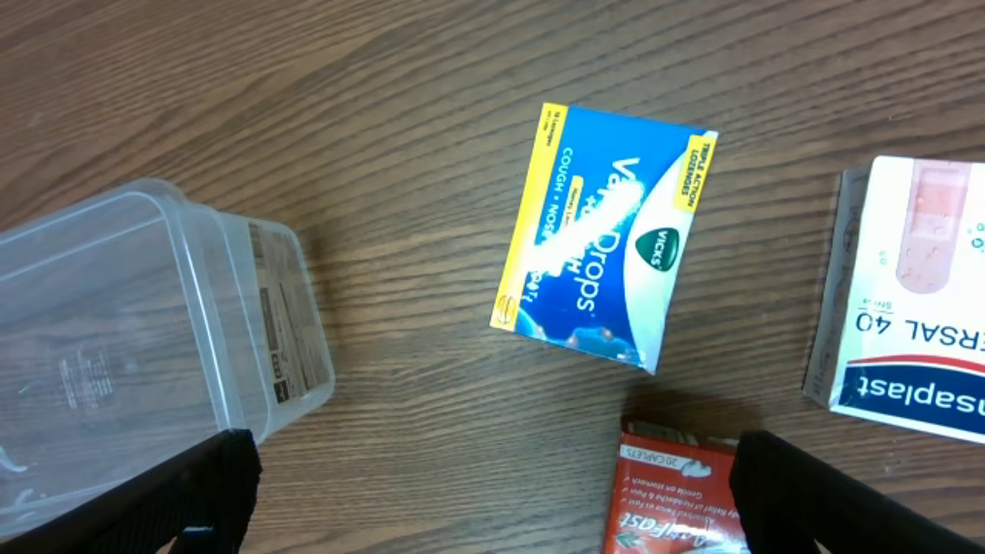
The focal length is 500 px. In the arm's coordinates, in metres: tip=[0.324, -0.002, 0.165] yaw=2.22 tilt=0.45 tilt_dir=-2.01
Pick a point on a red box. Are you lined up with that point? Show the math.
Red box: pixel (671, 513)
Going straight down, the gripper lands at: (557, 340)
Error right in the picture ≈ 0.054 m
Error up in the picture ≈ -0.076 m
Picture right, in the arm's axes = (cos(yaw), sin(yaw)) = (cos(2.22), sin(2.22)) = (-0.605, 0.797)
Picture up, in the arm's axes = (-sin(yaw), cos(yaw)) = (-0.797, -0.605)
Move = error right · picture right + error up · picture up = 0.054 · (-0.605, 0.797) + (-0.076) · (-0.797, -0.605) = (0.028, 0.089) m
Goal = tip + move = (0.324, -0.002) + (0.028, 0.089) = (0.352, 0.087) m
Distance to move = √(0.028² + 0.089²) = 0.093 m
Lined up (within 0.02 m)? 0.093 ≥ 0.02, so no
